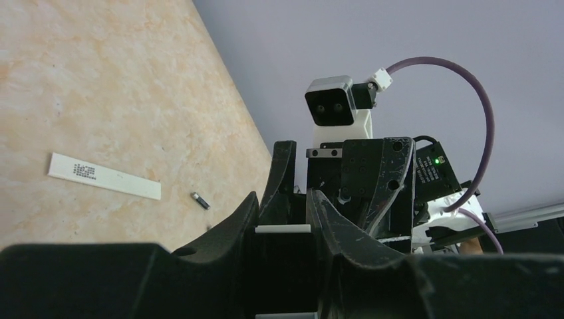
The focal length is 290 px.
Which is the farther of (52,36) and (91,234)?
(52,36)

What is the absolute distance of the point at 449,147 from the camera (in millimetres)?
787

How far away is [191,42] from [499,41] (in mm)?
729

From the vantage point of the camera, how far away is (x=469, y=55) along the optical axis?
696mm

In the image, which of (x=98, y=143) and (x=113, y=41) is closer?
(x=98, y=143)

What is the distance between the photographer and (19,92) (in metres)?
0.320

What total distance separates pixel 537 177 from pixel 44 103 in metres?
1.057

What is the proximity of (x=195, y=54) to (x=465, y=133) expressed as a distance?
2.371ft

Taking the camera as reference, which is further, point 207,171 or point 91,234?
point 207,171

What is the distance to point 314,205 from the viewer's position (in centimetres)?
12.7

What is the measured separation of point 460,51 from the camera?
0.698 meters

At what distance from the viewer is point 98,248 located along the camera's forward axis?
34 millimetres

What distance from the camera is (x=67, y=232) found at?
31.4 centimetres

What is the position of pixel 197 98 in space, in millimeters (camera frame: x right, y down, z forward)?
(-193, -132, 622)

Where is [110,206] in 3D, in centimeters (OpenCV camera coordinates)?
(-22.8, 6.0, 36.8)

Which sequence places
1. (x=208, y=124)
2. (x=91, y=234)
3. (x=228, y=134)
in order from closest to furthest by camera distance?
(x=91, y=234) < (x=208, y=124) < (x=228, y=134)

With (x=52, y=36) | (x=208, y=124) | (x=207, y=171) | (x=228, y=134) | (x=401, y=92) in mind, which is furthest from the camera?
(x=401, y=92)

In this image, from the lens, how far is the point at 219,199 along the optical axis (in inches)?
22.59

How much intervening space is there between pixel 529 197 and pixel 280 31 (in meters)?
0.826

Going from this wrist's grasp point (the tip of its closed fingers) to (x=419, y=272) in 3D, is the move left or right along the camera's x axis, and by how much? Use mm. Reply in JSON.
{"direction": "right", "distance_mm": 17}

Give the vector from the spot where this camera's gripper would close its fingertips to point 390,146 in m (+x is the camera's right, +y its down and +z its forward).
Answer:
(0.082, -0.030, 0.076)

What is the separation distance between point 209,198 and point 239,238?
1.582 feet

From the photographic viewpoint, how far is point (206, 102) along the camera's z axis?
0.650 metres

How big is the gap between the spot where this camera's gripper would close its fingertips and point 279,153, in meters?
0.127

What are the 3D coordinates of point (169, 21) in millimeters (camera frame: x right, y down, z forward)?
(-258, -305, 630)

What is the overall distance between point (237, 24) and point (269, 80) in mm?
177

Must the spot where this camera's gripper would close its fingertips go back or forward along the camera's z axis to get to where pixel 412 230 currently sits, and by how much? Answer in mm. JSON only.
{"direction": "forward", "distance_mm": 69}
